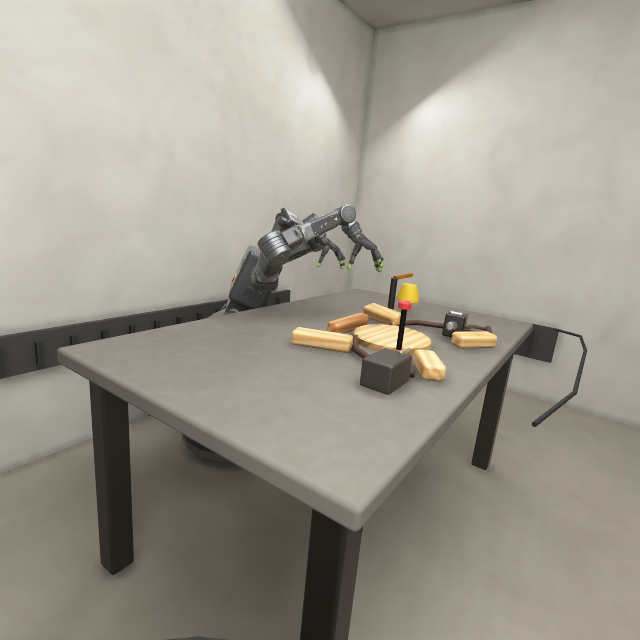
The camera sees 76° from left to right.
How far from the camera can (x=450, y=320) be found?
5.227ft

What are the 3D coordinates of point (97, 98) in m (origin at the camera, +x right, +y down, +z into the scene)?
(-0.962, -0.957, 1.778)

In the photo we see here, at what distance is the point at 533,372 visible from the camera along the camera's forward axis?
3.059m

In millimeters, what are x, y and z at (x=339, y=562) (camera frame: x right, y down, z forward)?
(36, 445, 755)

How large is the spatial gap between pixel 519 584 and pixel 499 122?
2817mm

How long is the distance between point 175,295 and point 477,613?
198.1cm

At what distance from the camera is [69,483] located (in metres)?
1.759

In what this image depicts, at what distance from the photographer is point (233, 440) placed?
31.08 inches

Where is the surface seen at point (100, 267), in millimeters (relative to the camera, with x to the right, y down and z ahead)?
(-1038, -248, 1945)

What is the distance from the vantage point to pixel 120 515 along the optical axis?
1318 millimetres

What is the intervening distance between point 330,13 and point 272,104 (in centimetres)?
89.6

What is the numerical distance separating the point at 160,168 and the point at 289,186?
3.381ft

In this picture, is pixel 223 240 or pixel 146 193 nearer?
pixel 146 193

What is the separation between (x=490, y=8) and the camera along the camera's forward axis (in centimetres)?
284.0

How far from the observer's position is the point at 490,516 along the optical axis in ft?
5.847

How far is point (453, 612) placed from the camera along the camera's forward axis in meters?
1.328

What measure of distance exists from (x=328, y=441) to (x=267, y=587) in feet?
2.839

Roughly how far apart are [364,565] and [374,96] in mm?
3368

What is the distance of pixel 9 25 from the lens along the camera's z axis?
149.0cm

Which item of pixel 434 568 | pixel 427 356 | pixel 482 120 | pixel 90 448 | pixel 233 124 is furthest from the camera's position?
pixel 482 120

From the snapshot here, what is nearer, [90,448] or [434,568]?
[434,568]

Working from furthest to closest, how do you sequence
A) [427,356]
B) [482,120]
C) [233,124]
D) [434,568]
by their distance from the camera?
1. [482,120]
2. [233,124]
3. [434,568]
4. [427,356]

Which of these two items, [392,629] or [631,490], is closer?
[392,629]
